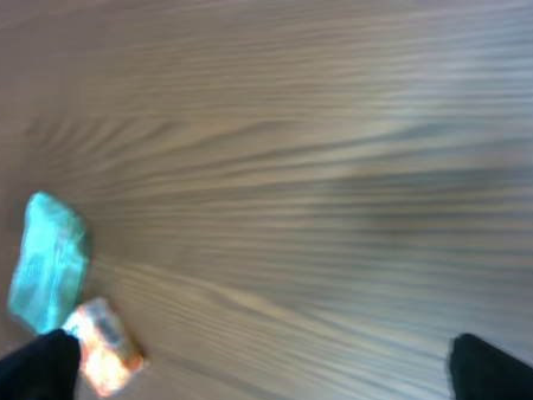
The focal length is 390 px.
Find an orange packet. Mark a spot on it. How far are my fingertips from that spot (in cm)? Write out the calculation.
Where the fingertips would meet: pixel (271, 352), depth ≈ 9.5 cm
Orange packet: pixel (111, 355), depth ≈ 32.0 cm
Forward = object depth − fingertip depth = 32.0 − 9.5 = 22.5 cm
Right of the fingertips ≈ -13.4 cm
Down from the fingertips ≈ 8.6 cm
Straight-line distance = √(forward² + right² + down²) = √(22.5² + (-13.4)² + 8.6²) = 27.6 cm
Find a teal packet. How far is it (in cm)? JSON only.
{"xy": [53, 262], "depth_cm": 34.7}
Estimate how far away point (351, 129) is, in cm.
21.8
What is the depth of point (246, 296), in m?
0.273
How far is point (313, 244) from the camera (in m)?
0.241
